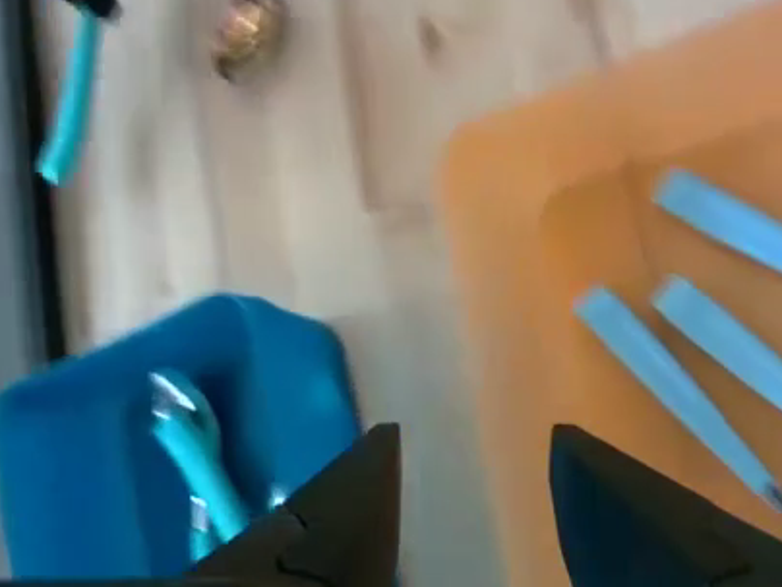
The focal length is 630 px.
best vertical move in the frame to get away from the pale-blue handle @ (695, 202): down
Decreasing the gripper's distance from the pale-blue handle @ (695, 202) requires a lateral move to the right.
Horizontal side of the teal handle @ (688, 307) where the fingertips appear: left
In image terms, the vertical direction the pale-blue handle @ (695, 202) must move to reach the teal handle @ (688, 307) is down.
